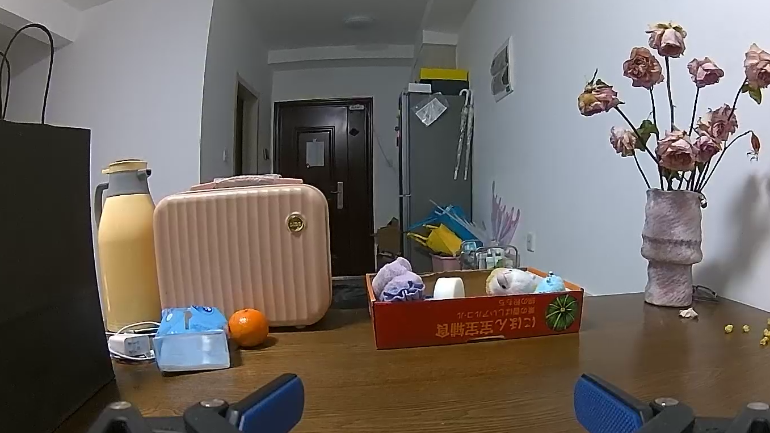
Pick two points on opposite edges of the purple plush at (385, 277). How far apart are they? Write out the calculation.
True size ~ 7.3 cm
Edge pixels: (372, 289), (407, 260)
Size in pixels = sqrt((407 - 372)**2 + (289 - 260)**2) = 45 px
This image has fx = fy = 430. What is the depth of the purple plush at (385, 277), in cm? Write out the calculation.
Depth = focal length * true size / size in pixels = 430 * 7.3 / 45 = 69.8 cm
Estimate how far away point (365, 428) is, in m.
0.383
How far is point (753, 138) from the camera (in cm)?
64.7
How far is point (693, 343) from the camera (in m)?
0.574
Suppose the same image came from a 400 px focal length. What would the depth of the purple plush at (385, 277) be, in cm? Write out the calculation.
Depth = focal length * true size / size in pixels = 400 * 7.3 / 45 = 64.9 cm
